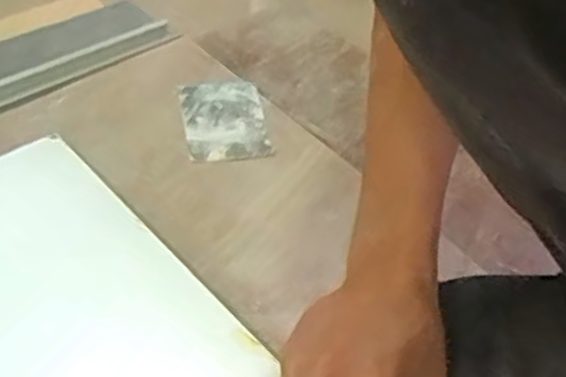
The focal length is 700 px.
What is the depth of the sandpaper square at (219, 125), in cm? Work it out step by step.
Edge pixels: (183, 126), (265, 112)
True size ≈ 7.9 cm
Apparent size = √((265 - 183)² + (126 - 112)²) = 83 px
Depth = focal length · true size / apparent size = 700 · 7.9 / 83 = 66.6 cm
